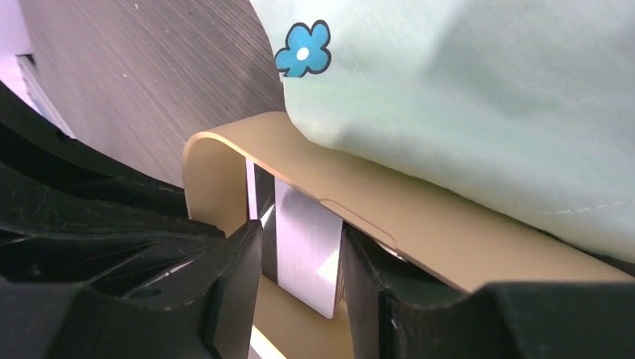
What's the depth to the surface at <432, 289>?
~7.6 centimetres
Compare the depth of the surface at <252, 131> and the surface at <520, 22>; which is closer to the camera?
The surface at <520, 22>
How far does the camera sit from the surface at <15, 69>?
~55.0 centimetres
